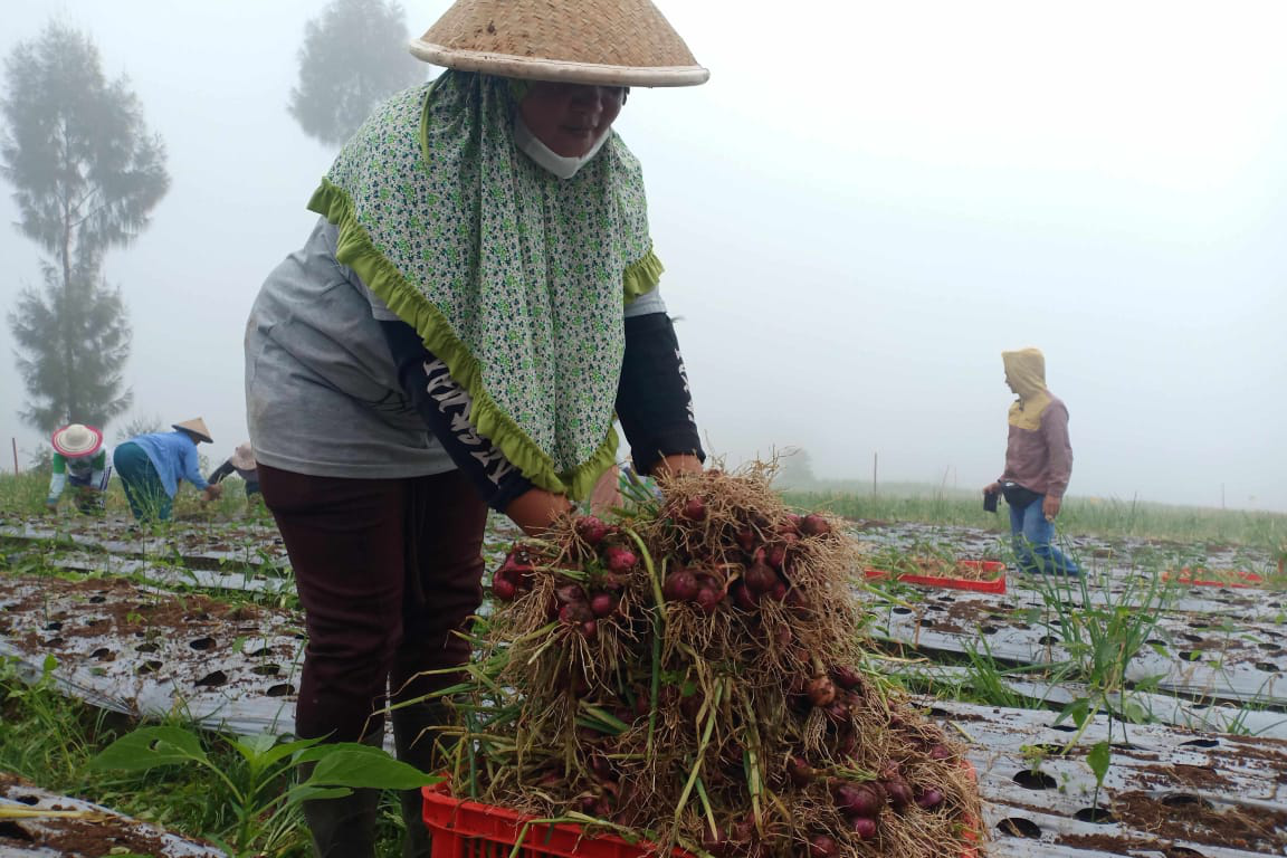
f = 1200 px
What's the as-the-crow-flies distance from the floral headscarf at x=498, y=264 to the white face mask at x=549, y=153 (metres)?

0.24 m

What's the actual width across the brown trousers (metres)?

0.37 m

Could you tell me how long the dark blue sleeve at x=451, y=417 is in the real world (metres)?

0.40 m

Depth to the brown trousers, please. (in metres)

2.39 m

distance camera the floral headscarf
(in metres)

2.20 m

